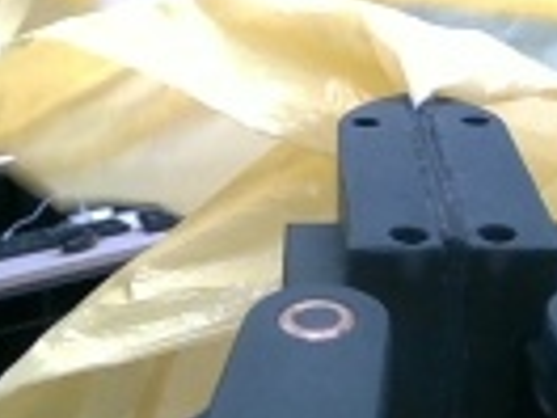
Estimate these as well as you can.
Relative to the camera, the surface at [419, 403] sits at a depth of 8.5cm.
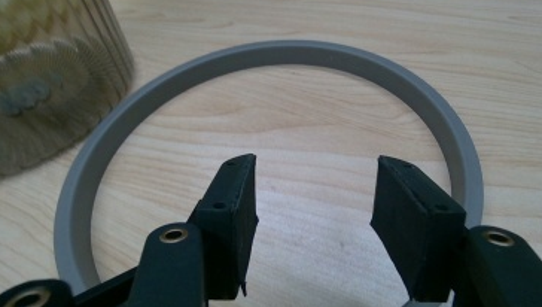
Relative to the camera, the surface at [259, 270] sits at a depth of 14.2cm.
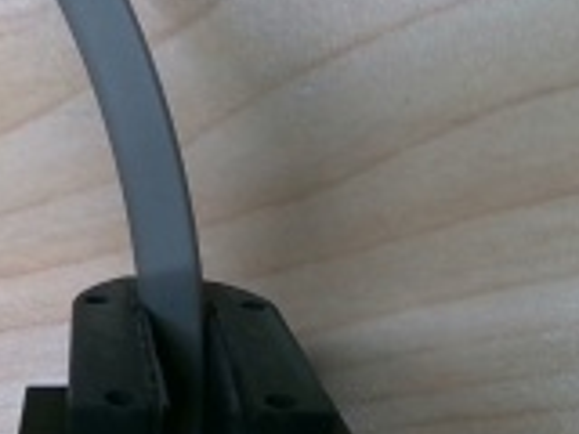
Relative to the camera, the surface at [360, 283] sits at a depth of 12.5cm.
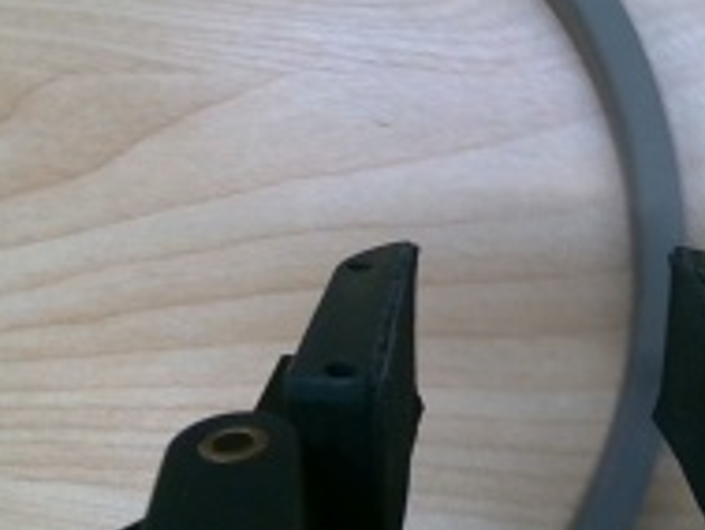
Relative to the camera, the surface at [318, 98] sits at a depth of 16.7cm.
